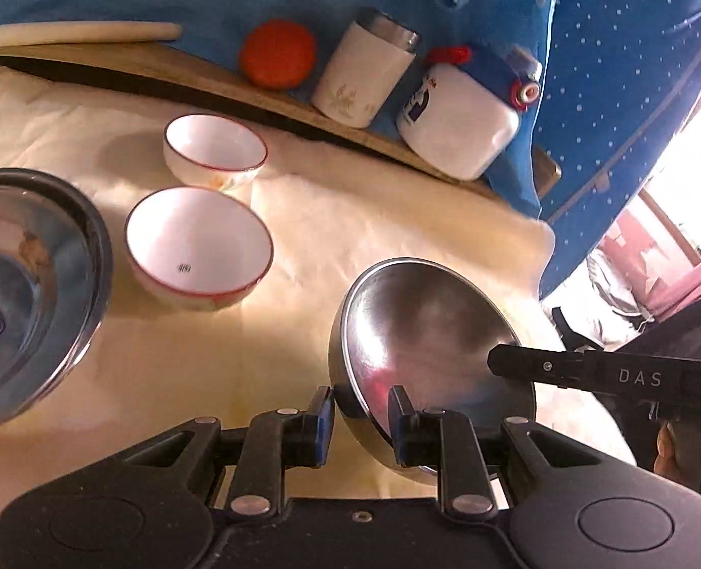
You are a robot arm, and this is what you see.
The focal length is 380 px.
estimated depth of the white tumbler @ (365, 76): 296 mm
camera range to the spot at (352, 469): 189 mm
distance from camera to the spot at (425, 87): 333 mm
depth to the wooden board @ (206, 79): 278 mm
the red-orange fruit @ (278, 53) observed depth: 280 mm
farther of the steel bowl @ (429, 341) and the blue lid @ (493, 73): The blue lid
